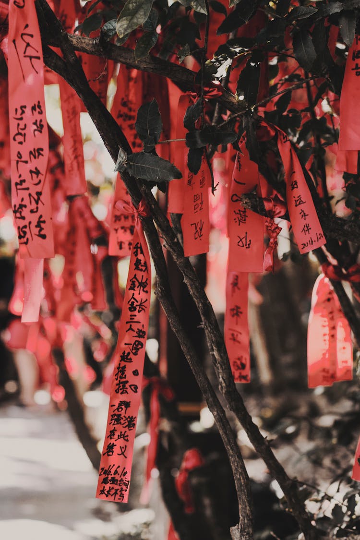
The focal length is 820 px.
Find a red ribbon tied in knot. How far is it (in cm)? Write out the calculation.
Location: (154, 426)
Opposite edges: (144, 503), (159, 378)
Size in pixels = √((159 - 144)² + (503 - 378)²) = 126 px
True size ≈ 24.5 cm
Distance = focal length × true size / size in pixels = 820 × 24.5 / 126 = 159.4 cm
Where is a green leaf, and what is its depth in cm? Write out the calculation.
Location: (151, 167)
Opposite edges: (126, 161), (182, 175)
Size in pixels = √((182 - 126)² + (175 - 161)²) = 58 px
True size ≈ 7.1 cm
Distance = focal length × true size / size in pixels = 820 × 7.1 / 58 = 100.4 cm
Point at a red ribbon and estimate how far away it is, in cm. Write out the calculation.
Location: (126, 369)
Opposite edges: (113, 501), (143, 203)
Size in pixels = √((143 - 113)² + (501 - 203)²) = 300 px
True size ≈ 41.0 cm
Distance = focal length × true size / size in pixels = 820 × 41.0 / 300 = 112.1 cm
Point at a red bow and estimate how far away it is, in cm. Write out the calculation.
Location: (183, 477)
Opposite edges: (185, 511), (192, 448)
Size in pixels = √((192 - 185)² + (511 - 448)²) = 63 px
True size ≈ 12.1 cm
Distance = focal length × true size / size in pixels = 820 × 12.1 / 63 = 157.5 cm
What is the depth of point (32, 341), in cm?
198.3
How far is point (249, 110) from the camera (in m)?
1.056
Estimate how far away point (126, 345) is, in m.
1.125
